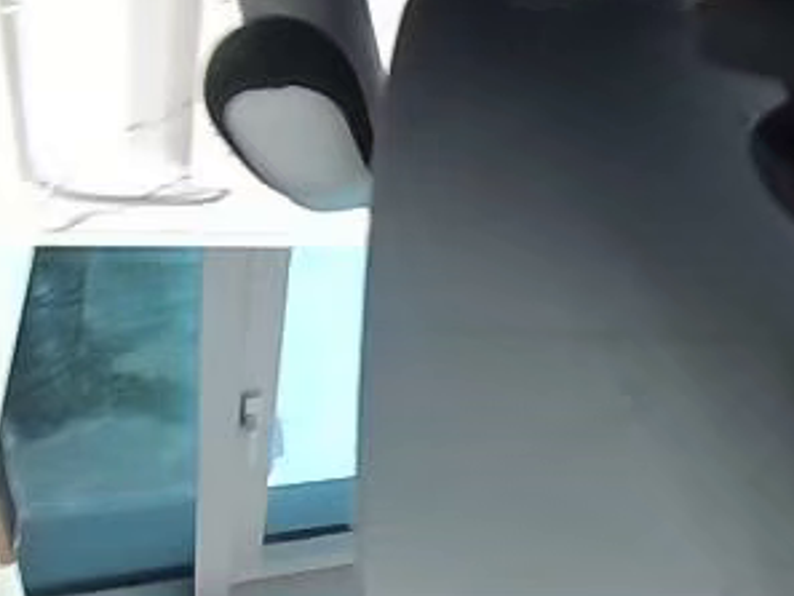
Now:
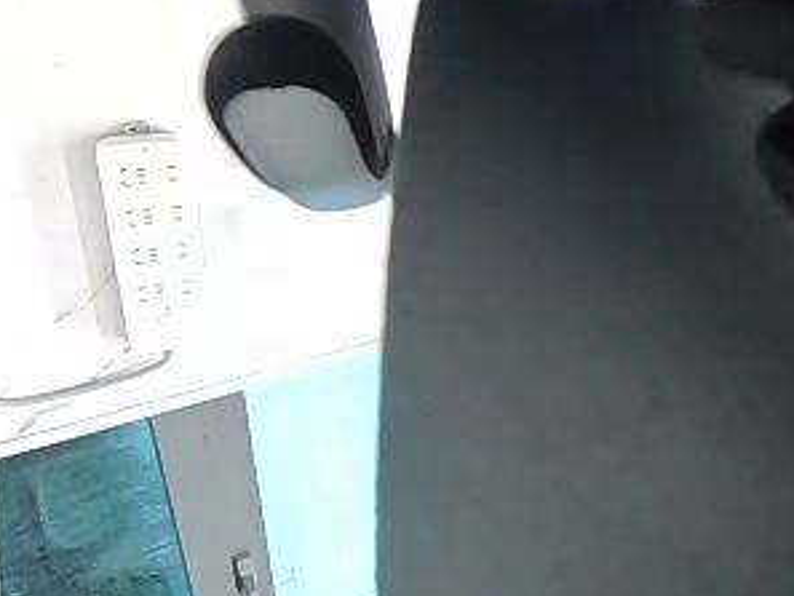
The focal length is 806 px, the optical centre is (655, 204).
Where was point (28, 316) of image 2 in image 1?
[103, 119]
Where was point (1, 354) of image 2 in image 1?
[70, 146]
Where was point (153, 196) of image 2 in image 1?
hidden
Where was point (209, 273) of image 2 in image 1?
hidden
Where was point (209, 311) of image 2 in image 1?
hidden
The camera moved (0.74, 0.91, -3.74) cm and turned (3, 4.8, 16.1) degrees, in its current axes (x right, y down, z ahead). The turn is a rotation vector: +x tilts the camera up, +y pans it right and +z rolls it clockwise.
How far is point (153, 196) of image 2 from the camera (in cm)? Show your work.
Match in image 1: hidden, so can't triangulate
Depth by eye ≈ 73.3 cm
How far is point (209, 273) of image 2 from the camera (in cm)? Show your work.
Match in image 1: hidden, so can't triangulate
Depth by eye ≈ 82.4 cm
